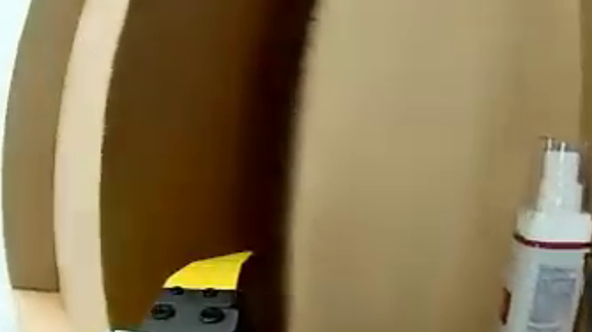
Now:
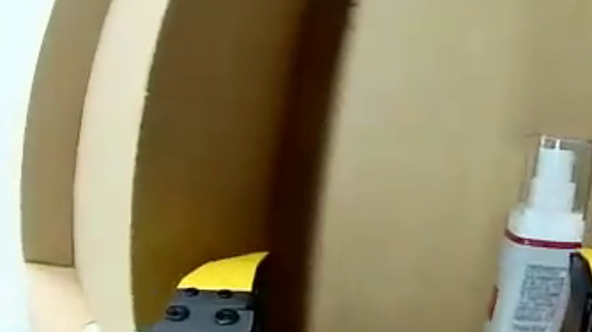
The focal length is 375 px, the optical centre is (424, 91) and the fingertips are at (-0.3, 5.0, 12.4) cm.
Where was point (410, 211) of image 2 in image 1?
[389, 217]
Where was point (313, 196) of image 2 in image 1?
[287, 204]
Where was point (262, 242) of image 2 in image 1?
[241, 245]
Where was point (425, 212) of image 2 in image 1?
[404, 218]
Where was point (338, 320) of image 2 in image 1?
[321, 330]
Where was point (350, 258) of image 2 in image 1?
[329, 266]
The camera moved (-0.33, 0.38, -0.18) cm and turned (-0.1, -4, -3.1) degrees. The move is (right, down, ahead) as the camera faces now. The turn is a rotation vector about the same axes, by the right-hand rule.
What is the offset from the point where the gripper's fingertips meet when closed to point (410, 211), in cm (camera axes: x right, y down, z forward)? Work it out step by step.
In image 1: (389, 217)
Lens distortion: small
Without the rotation = (389, 217) rotated by (0.1, 4, 3.1) degrees = (409, 214)
Shift in y = 214 - 211 = 3 px, too small to triangulate
Depth ≈ 15.6 cm
Right of the camera ≈ -0.6 cm
Down from the camera ≈ 5.2 cm
From the fingertips = (right, down, depth) - fingertips = (-0.6, 5.2, 15.6) - (-0.3, 5.0, 12.4) = (-0.3, 0.2, 3.2) cm
Between the fingers? no
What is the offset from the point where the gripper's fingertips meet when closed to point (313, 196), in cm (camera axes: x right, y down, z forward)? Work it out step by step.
In image 1: (287, 204)
Lens distortion: too large to triangulate
Depth ≈ 15.7 cm
Right of the camera ≈ -5.0 cm
Down from the camera ≈ 4.7 cm
From the fingertips = (right, down, depth) - fingertips = (-5.0, 4.7, 15.7) - (-0.3, 5.0, 12.4) = (-4.7, -0.3, 3.3) cm
Between the fingers? no
